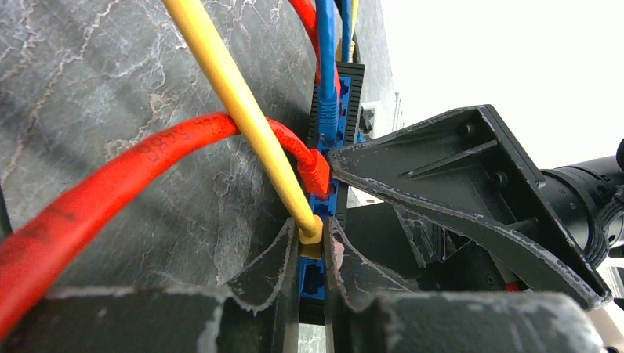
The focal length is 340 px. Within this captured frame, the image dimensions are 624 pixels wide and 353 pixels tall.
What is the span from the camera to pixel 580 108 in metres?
0.593

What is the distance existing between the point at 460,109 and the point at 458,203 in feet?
0.160

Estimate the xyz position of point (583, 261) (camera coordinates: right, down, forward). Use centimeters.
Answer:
(10.7, 3.4, 13.0)

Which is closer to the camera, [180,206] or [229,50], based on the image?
[180,206]

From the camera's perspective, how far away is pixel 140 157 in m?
0.057

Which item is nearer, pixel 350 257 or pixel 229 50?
pixel 350 257

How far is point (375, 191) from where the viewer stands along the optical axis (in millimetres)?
159

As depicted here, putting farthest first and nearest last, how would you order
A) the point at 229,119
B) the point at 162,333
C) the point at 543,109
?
the point at 543,109 > the point at 229,119 > the point at 162,333

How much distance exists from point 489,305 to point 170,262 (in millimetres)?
111

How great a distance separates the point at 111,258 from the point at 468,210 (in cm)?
13.7

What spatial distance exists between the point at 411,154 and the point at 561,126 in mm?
627

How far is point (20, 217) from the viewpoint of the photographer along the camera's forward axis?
78 millimetres

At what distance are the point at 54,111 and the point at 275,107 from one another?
11.9 cm

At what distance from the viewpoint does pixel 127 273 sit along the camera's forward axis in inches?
4.05

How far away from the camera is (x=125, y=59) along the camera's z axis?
104mm

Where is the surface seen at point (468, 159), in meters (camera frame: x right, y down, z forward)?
(0.076, -0.008, 0.164)

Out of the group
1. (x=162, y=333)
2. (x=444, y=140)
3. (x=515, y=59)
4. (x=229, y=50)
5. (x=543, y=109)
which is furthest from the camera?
(x=543, y=109)

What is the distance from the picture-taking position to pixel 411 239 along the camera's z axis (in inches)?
8.92

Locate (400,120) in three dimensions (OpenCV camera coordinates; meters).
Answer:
(0.177, -0.113, 0.678)

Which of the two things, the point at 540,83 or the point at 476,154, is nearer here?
the point at 476,154

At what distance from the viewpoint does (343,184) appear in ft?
0.567

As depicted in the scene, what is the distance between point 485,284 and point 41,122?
210 millimetres

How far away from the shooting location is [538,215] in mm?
145
